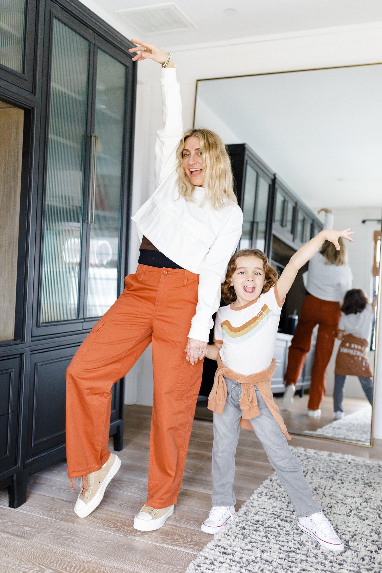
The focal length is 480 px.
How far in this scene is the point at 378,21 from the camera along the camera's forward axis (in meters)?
2.81

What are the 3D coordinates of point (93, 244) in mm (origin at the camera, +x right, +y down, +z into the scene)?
(-477, -207, 2352)

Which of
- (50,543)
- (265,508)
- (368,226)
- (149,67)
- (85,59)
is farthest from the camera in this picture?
(149,67)

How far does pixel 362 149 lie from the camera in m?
2.88

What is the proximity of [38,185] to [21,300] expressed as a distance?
1.53ft

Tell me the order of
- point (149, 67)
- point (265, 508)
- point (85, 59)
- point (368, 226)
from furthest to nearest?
point (149, 67)
point (368, 226)
point (85, 59)
point (265, 508)

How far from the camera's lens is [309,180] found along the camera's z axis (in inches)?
119

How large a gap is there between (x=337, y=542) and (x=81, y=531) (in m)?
0.87

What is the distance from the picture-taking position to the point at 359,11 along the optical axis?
2.71 metres

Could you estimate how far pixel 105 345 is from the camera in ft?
5.65

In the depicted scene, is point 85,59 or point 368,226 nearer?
point 85,59

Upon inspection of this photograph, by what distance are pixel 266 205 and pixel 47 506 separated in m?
2.17

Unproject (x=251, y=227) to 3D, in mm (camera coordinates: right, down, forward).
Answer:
(395, -388, 3164)

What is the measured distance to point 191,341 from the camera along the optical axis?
168 cm

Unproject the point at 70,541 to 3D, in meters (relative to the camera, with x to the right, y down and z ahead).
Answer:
(-0.40, 0.85, 1.60)

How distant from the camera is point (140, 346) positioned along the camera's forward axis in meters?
1.83

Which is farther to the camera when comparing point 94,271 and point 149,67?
point 149,67

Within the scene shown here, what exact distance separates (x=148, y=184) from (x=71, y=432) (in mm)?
2158

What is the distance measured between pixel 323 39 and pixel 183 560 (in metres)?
2.90

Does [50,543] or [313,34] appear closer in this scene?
[50,543]

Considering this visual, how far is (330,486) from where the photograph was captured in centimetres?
213

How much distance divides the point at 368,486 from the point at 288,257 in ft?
4.73

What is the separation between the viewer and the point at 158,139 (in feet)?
6.16
